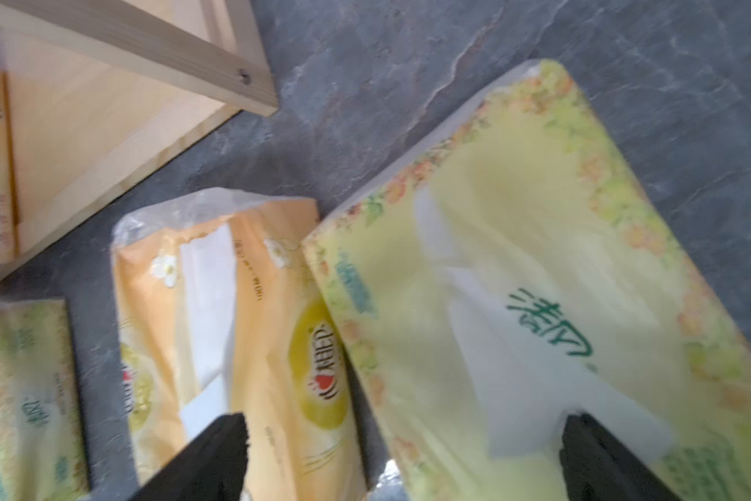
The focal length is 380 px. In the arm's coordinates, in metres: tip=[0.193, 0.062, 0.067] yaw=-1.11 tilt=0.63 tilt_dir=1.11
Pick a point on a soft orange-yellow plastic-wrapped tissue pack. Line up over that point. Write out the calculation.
Soft orange-yellow plastic-wrapped tissue pack: pixel (225, 325)
Where the gripper would land: (426, 411)
Error right in the picture: about -0.077 m
Error up in the picture: about 0.017 m
Picture right, in the arm's axes = (cos(yaw), sin(yaw)) = (cos(-1.11), sin(-1.11)) = (0.445, -0.896)
Picture up, in the arm's axes = (-sin(yaw), cos(yaw)) = (0.896, 0.445)
Move = error right * picture right + error up * picture up = -0.077 * (0.445, -0.896) + 0.017 * (0.896, 0.445) = (-0.019, 0.077) m
New position = tip + move = (0.193, 0.062) + (-0.019, 0.077) = (0.174, 0.139) m
Length of the move = sqrt((-0.019)^2 + 0.077^2) = 0.079 m
Lined up to begin with (within 0.02 m)? 0.079 >= 0.02, so no
